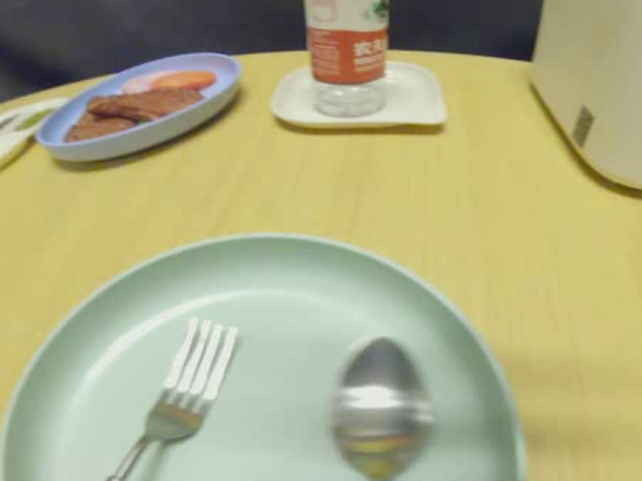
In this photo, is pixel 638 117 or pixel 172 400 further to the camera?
pixel 638 117

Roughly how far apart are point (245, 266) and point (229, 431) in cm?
8.5

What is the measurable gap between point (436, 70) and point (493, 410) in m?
0.428

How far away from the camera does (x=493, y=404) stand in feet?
0.462

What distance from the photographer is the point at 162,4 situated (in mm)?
577

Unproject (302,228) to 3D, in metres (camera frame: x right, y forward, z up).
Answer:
(-0.010, 0.258, 0.008)

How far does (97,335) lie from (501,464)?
0.176 m

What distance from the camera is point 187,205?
0.941ft

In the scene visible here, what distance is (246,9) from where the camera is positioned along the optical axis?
58.4 centimetres

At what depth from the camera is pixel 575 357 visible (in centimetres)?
17.3

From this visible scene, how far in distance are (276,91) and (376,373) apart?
323 millimetres

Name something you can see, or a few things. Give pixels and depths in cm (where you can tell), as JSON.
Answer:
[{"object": "blue plate", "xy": [194, 113], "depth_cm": 34.7}, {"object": "spoon", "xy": [380, 409]}, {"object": "pale green plate", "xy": [308, 281], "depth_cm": 20.4}, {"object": "fork", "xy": [123, 480], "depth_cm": 12.7}]

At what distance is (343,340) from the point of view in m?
0.185

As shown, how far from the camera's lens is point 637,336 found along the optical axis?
17.8 centimetres

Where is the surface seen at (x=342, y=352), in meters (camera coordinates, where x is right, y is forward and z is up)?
(0.008, 0.181, -0.052)

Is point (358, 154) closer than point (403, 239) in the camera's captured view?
No

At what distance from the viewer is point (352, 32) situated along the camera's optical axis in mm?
301

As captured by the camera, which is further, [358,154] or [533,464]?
[358,154]
